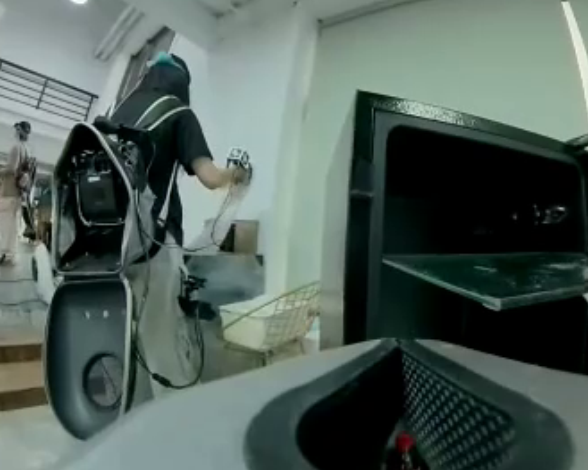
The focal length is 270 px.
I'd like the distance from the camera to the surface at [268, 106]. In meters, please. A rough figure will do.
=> Roughly 1.75 meters.
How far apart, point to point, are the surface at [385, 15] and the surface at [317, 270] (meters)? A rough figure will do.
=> The distance is about 1.78 meters.
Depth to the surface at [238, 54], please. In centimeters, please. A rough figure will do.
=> That's 208 centimeters.
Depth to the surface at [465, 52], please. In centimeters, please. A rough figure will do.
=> Approximately 109 centimeters.
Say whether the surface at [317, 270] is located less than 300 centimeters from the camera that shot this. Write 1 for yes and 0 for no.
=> 1
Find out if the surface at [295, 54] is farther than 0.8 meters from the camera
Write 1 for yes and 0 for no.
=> 1
